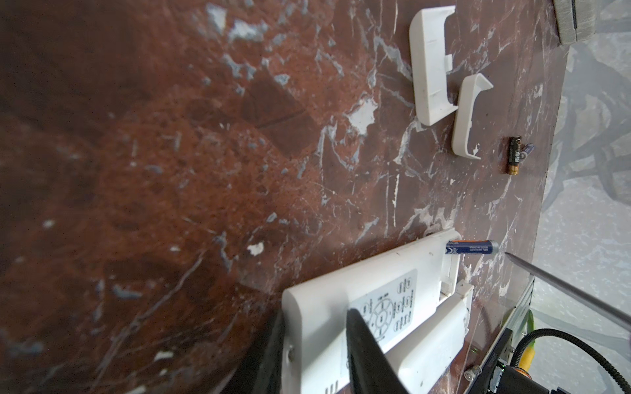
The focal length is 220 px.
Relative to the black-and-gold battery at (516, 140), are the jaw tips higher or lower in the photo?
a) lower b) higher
a)
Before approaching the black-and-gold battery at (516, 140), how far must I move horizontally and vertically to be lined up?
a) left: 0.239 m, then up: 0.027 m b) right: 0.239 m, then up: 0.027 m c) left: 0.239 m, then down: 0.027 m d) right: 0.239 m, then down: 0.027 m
b)
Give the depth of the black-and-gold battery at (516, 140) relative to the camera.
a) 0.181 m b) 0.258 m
b)
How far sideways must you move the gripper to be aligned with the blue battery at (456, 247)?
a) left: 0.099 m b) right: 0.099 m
b)
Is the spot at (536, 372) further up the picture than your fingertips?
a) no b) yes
a)
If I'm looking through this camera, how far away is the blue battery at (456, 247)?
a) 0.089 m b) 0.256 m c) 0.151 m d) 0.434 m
c)
